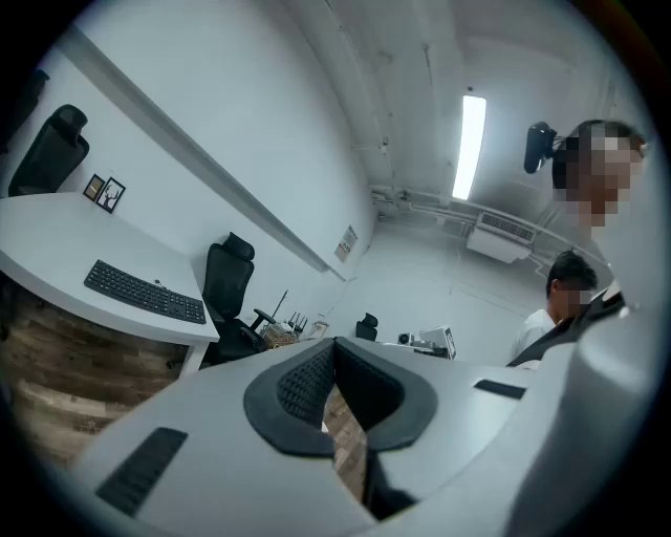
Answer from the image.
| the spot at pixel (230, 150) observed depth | 33.4 inches |
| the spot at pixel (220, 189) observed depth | 40.2 inches |
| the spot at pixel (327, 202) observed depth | 71.9 inches |
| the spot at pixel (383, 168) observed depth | 79.7 inches |
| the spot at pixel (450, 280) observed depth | 86.4 inches |
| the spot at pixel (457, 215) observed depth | 81.0 inches |
